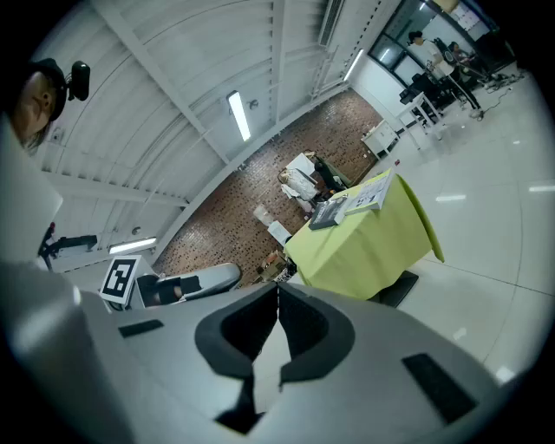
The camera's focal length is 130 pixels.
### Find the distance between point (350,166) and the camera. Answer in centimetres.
roughly 317.8 centimetres

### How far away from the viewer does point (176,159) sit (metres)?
roughly 1.807 metres

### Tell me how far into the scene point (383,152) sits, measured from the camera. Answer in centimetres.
roughly 300.7 centimetres

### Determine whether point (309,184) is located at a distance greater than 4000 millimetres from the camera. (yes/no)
no

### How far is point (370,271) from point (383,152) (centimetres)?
roughly 440.8 centimetres

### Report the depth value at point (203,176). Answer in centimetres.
roughly 297.2 centimetres

